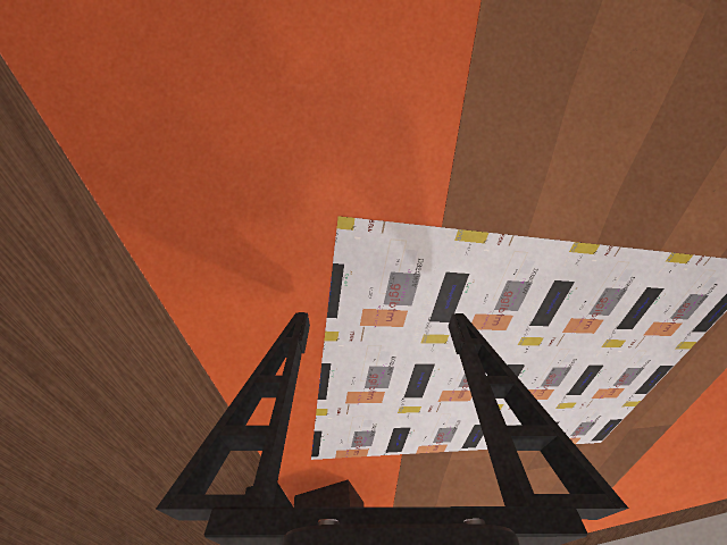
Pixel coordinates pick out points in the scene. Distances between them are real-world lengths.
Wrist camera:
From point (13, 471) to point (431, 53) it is 223.5 centimeters.
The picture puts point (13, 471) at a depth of 125.1 centimeters.
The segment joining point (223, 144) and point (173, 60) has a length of 2.9 centimeters.
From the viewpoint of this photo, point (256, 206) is 12.3 centimeters away.
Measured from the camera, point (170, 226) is 12.3 centimeters away.
